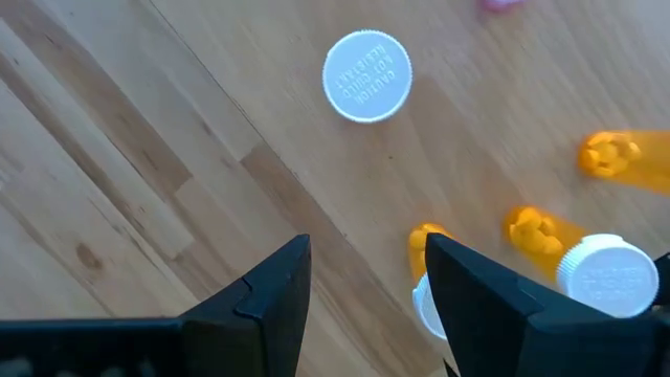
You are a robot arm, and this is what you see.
A grasp on the white cap near [366, 66] requires a jaw opening of about 26 millimetres.
From the camera's viewpoint, the farther of the white cap near [366, 66] and the orange bottle near [624, 156] is the orange bottle.
The white cap near [366, 66] lies at a distance from the orange bottle near [624, 156] of about 127 millimetres.
